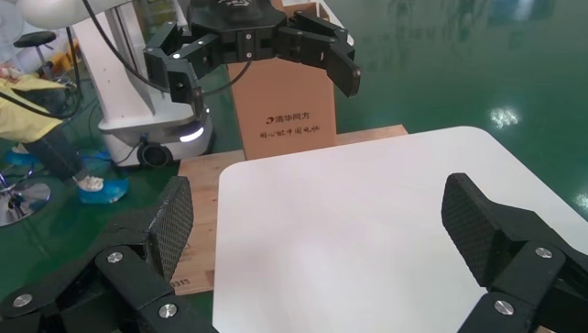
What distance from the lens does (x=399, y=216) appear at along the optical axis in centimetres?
63.8

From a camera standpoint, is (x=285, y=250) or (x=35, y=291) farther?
(x=285, y=250)

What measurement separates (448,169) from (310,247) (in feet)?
1.05

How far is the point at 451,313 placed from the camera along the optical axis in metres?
0.49

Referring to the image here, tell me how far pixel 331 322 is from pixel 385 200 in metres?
0.25

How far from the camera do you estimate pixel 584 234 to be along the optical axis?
579mm

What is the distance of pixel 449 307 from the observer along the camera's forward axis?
0.50m

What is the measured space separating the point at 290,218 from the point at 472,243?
0.52m

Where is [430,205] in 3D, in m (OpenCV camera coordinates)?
(0.226, 0.064, 0.660)

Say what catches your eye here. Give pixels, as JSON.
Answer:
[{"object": "brown carton", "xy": [285, 115]}]

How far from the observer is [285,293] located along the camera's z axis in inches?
20.65

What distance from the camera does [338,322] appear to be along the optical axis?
0.49m

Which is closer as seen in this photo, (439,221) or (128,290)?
(128,290)

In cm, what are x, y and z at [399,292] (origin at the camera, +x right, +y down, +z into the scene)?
(13.8, 16.4, 52.1)

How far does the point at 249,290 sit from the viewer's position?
0.53 metres

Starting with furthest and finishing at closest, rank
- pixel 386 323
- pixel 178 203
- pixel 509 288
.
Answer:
pixel 386 323 → pixel 178 203 → pixel 509 288

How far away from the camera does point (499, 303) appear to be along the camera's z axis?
0.267 feet

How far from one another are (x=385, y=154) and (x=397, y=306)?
1.166 feet
